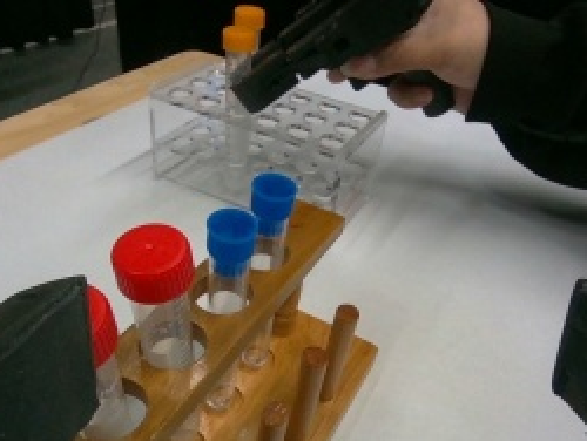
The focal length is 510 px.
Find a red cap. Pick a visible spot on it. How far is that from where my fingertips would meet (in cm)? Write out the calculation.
Where the fingertips would meet: at (320, 315), depth: about 11.4 cm
Red cap: at (151, 252), depth: about 13.2 cm
Forward = object depth - fingertip depth = 13.2 - 11.4 = 1.8 cm
Right of the fingertips: about -4.2 cm
Down from the fingertips: about -1.5 cm
Total distance = sqrt(forward^2 + right^2 + down^2) = sqrt(1.8^2 + (-4.2)^2 + (-1.5)^2) = 4.8 cm
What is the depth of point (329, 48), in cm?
29.6
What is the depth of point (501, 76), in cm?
31.9
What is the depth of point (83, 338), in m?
0.085
